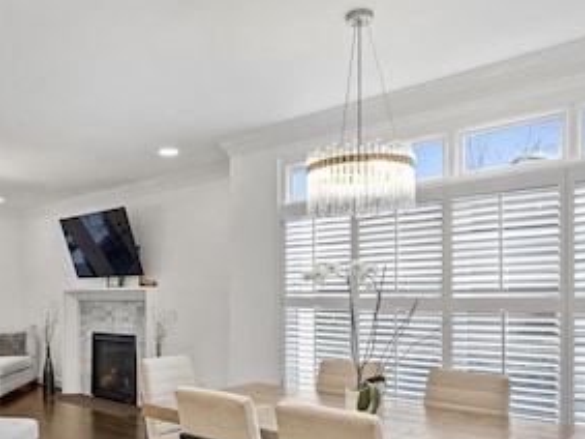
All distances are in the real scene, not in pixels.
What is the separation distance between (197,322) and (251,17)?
149 inches

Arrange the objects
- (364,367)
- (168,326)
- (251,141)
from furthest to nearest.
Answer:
(168,326), (251,141), (364,367)

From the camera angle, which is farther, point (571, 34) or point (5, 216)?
point (5, 216)

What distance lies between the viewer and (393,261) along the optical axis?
402 cm

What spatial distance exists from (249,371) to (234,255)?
990 millimetres

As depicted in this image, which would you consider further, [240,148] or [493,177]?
[240,148]

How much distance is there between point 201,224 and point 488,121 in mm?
3175

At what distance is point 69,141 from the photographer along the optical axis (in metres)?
4.72

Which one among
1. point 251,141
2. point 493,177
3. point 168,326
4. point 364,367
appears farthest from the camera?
point 168,326

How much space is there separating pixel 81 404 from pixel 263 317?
10.5ft

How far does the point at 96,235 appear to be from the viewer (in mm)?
6612

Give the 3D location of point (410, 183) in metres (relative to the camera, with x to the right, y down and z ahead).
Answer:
(0.53, -0.15, 2.84)

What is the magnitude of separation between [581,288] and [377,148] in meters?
1.48

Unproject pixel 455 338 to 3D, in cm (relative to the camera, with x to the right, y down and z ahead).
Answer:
(100, 77, 370)

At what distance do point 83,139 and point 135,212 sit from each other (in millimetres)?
2064

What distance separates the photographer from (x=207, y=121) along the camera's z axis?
438 cm

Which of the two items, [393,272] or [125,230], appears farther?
[125,230]

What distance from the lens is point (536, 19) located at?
123 inches

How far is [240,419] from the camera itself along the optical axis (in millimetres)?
2187

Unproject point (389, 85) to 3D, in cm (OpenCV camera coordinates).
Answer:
(57, -81, 387)

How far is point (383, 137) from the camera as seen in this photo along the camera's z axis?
4.24m

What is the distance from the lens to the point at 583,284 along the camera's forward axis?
333 cm

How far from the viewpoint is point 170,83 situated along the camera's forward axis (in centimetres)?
361
